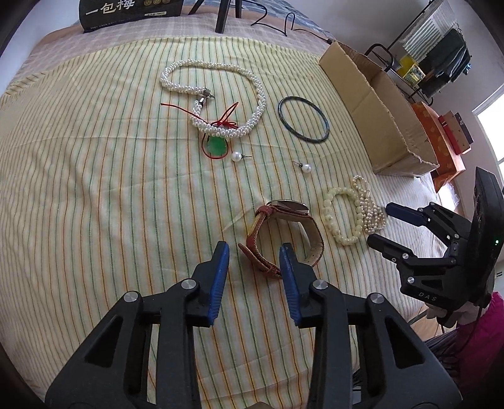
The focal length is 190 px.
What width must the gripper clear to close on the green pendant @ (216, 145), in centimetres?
1.8
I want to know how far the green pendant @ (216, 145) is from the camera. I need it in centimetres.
15.7
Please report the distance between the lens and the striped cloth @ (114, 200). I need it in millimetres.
116
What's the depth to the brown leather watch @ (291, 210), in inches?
5.4
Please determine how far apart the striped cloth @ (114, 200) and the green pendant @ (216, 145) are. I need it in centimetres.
9.4
